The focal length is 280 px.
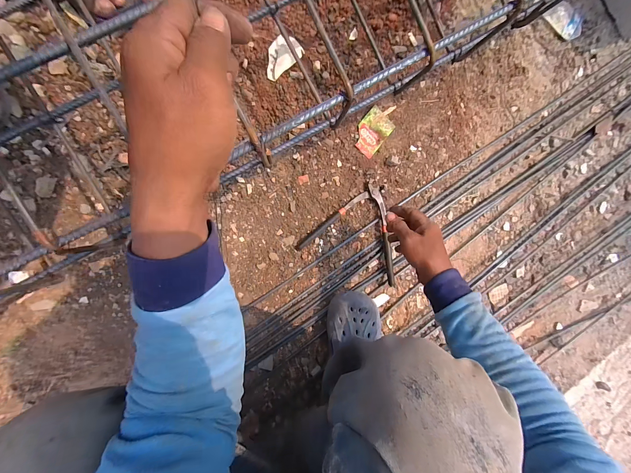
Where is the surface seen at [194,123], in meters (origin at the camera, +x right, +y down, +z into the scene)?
(-0.065, -0.061, 0.148)

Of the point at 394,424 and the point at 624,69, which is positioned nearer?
the point at 394,424

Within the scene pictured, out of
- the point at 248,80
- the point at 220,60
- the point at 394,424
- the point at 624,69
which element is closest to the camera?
the point at 220,60

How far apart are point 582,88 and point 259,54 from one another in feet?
2.538

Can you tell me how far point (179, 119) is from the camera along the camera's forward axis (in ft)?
0.478

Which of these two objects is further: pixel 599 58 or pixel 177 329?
pixel 599 58

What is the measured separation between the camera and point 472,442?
17.7 centimetres

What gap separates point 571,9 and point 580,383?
0.898m

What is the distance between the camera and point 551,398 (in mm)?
297

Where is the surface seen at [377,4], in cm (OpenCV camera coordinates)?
(12.8, -48.2, 57.5)

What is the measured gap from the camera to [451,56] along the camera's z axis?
0.431m

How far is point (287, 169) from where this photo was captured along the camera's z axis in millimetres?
562

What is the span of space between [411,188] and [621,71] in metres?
0.640

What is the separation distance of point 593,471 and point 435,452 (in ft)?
0.622

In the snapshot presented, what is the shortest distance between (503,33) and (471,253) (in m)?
0.513

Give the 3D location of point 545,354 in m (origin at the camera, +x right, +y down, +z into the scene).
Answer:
(0.553, 0.285, 0.665)

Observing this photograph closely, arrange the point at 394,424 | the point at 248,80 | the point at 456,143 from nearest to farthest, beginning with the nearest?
the point at 394,424
the point at 248,80
the point at 456,143

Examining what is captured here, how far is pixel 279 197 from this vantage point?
21.95 inches

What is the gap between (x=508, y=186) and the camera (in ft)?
2.133

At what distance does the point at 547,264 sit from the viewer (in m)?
0.662

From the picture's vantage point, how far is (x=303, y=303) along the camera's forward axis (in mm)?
579

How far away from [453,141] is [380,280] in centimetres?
35.4

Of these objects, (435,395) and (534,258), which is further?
(534,258)
